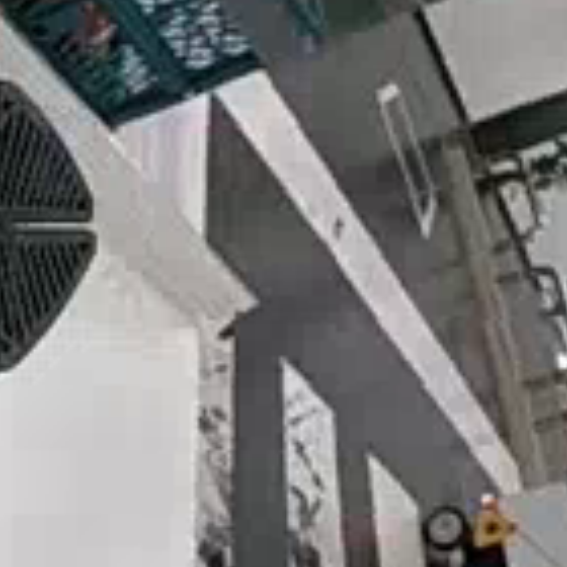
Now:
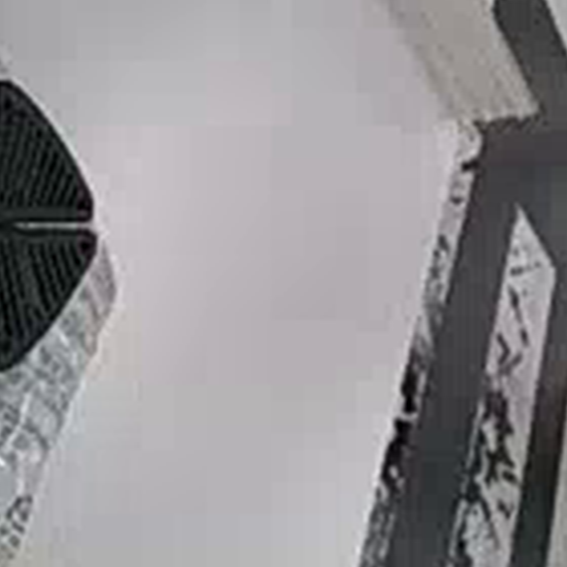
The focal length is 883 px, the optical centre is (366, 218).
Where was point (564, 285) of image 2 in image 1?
[344, 423]
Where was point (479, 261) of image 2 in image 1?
[258, 420]
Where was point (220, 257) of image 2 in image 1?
[13, 503]
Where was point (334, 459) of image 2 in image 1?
out of view
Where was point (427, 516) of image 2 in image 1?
out of view
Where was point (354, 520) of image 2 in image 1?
out of view
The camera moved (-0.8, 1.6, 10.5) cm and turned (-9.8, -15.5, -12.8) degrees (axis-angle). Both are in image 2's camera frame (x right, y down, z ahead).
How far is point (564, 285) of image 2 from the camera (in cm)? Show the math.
In image 1: (344, 423)
Lens distortion: small
Without the rotation = (344, 423) rotated by (9.8, 15.5, 12.8) degrees = (555, 289)
Parallax in x = 555 - 564 = -9 px, too small to triangulate
Estimated depth ≈ 310.7 cm
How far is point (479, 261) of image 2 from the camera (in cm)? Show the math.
In image 1: (258, 420)
Lens distortion: small
Without the rotation = (258, 420) rotated by (9.8, 15.5, 12.8) degrees = (472, 264)
Parallax in x = 472 - 479 = -7 px, too small to triangulate
Estimated depth ≈ 245.8 cm
